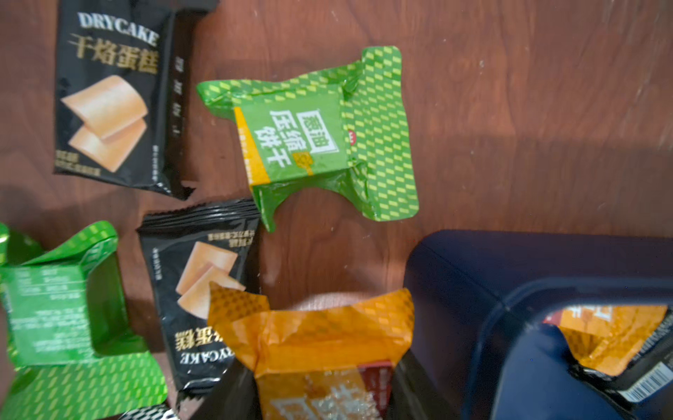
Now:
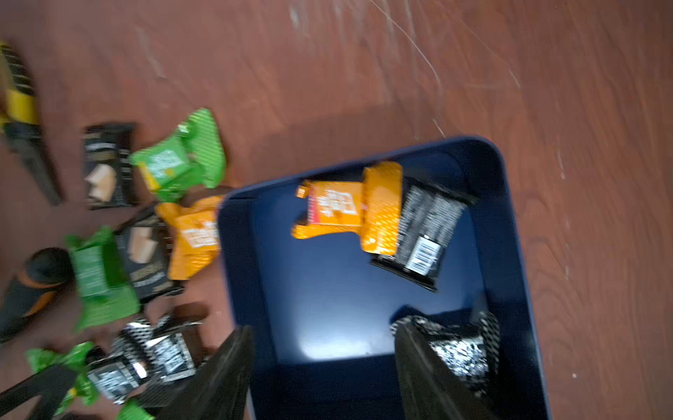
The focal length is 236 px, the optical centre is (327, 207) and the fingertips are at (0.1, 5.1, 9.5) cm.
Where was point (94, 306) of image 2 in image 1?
[51, 390]
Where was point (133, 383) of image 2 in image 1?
out of view
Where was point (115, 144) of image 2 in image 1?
[161, 37]
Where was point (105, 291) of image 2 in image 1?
[87, 361]
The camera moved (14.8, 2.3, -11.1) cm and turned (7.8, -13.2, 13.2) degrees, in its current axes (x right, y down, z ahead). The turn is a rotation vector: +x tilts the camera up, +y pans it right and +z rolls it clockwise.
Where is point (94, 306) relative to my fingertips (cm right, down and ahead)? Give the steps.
Same point in image 1: (51, 390)
Lens distortion: small
With the camera's turn undone = (51, 390) rotated by (-7.8, 13.2, -13.2) degrees = (174, 454)
Parallax in y = 454 - 306 = 148 px
Pixels from centre = 454 - 207 = 247 px
Depth = (focal length × move down - pixels from centre × move ahead) / parallax = (236 × 2.3 - 247 × (-11.1)) / 148 = (542.8 - (-2741.7)) / 148 = 3284.5 / 148 = 22.2 cm
Right of the camera ≈ -22.0 cm
Down from the camera ≈ 8.8 cm
From the fingertips = (right, down, depth) - fingertips = (-22.0, 8.8, 22.2) - (0.1, 5.1, 9.5) = (-22.1, 3.7, 12.7) cm
If I closed now, would that point be between the fingertips? no
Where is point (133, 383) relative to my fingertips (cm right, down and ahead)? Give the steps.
Same point in image 1: out of view, so can't triangulate
Depth by eye ≈ 21.7 cm
Right of the camera ≈ -17.9 cm
Down from the camera ≈ 15.2 cm
From the fingertips = (right, down, depth) - fingertips = (-17.9, 15.2, 21.7) - (0.1, 5.1, 9.5) = (-18.0, 10.1, 12.2) cm
If I closed now, would that point be between the fingertips? no
